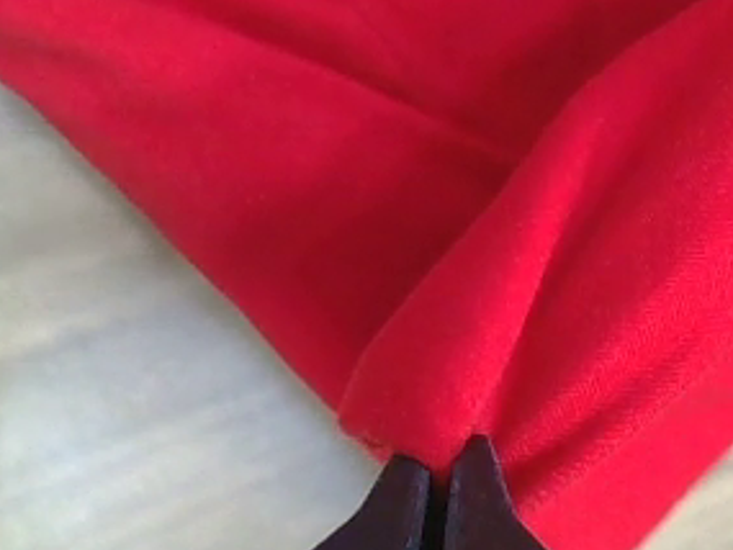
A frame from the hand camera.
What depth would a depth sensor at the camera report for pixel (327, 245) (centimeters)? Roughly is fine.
23
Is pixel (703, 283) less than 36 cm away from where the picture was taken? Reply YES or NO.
YES.
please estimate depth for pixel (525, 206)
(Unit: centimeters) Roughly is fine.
15
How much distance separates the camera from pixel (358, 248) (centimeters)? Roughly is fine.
23
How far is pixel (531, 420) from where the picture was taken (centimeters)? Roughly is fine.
14
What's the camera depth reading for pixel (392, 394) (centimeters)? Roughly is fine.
14
